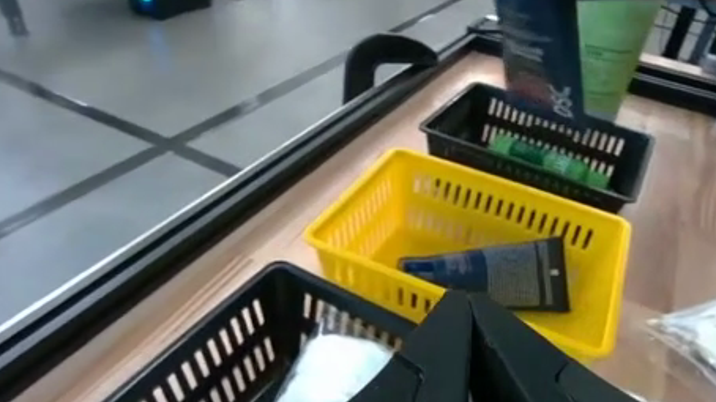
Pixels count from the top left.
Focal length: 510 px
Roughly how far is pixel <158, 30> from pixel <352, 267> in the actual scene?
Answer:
3.22m.
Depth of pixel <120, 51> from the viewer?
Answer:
2.83m.
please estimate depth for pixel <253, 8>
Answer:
3.56m.
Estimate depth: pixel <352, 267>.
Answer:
0.25m.
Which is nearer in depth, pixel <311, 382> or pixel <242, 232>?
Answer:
Pixel <311, 382>.
